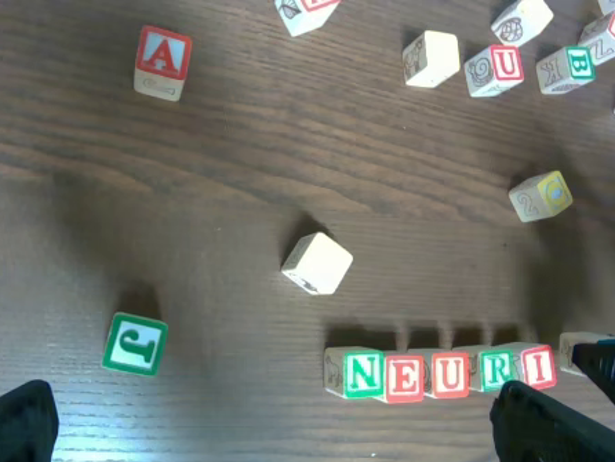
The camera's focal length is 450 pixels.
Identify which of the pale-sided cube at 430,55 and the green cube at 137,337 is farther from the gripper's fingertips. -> The pale-sided cube
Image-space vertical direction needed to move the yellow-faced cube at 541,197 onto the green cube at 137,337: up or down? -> Down
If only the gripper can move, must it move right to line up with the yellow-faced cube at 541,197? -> Yes
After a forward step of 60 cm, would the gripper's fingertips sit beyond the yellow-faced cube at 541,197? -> Yes
